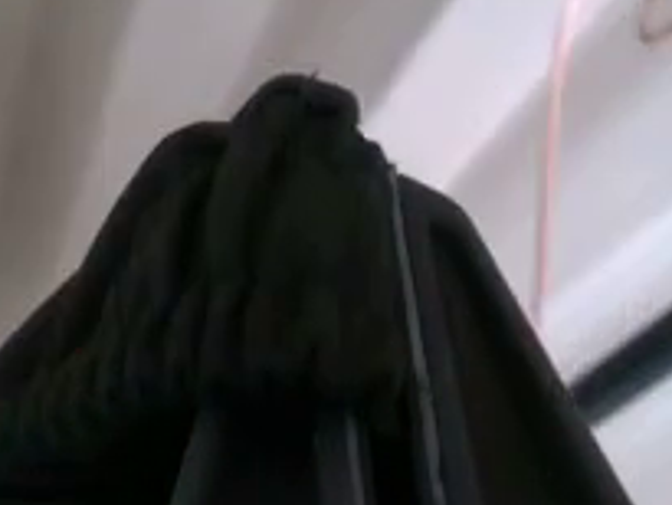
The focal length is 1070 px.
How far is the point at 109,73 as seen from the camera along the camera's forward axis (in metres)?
0.832

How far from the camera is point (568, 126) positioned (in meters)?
0.792

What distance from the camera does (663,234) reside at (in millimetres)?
861

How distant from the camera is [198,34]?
784mm

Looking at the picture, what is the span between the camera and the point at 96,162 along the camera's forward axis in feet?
3.013

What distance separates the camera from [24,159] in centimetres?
94.1

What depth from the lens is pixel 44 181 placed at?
96.0 centimetres

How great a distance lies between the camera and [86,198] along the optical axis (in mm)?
966

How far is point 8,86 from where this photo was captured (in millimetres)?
871

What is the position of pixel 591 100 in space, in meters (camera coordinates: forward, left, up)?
(0.767, -0.181, 0.109)
